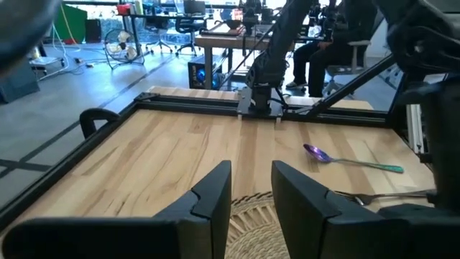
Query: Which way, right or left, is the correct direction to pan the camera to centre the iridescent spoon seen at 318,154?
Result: right
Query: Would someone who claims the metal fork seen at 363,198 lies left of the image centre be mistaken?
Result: yes
